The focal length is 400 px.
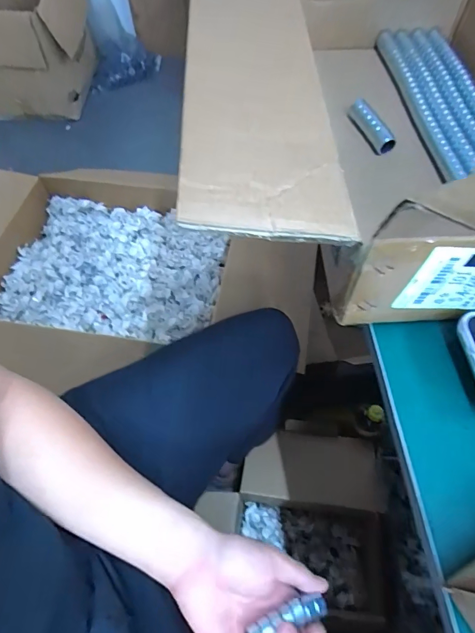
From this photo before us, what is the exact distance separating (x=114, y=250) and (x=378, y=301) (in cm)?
79.3

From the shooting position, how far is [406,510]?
0.834 metres

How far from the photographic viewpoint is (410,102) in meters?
0.557

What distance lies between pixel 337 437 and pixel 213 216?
2.453ft

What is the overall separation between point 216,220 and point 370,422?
75.3 centimetres

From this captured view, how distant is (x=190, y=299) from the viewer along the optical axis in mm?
882

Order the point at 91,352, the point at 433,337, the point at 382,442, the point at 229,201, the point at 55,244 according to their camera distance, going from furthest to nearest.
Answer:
the point at 55,244
the point at 382,442
the point at 91,352
the point at 433,337
the point at 229,201

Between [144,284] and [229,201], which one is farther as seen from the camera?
[144,284]

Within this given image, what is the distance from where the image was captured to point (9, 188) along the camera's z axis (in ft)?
3.475

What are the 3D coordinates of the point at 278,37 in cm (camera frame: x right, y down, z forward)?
(6.3, -42.9, 60.9)

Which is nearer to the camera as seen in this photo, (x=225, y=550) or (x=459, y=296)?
(x=459, y=296)

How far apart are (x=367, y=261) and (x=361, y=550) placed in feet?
2.702

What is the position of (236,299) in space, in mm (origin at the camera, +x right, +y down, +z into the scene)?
(-3, -38, 894)

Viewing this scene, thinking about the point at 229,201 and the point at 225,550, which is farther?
the point at 225,550

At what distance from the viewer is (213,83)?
0.827 m

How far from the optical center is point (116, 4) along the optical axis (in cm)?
200.6

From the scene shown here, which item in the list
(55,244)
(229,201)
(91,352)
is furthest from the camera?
(55,244)

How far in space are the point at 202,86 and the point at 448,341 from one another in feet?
2.461

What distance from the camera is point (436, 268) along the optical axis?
0.284 meters

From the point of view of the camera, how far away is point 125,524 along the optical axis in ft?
1.206

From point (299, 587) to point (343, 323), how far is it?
0.816ft

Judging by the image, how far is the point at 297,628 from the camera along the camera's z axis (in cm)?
35.4

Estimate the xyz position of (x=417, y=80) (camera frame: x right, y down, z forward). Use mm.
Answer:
(243, -320, 532)
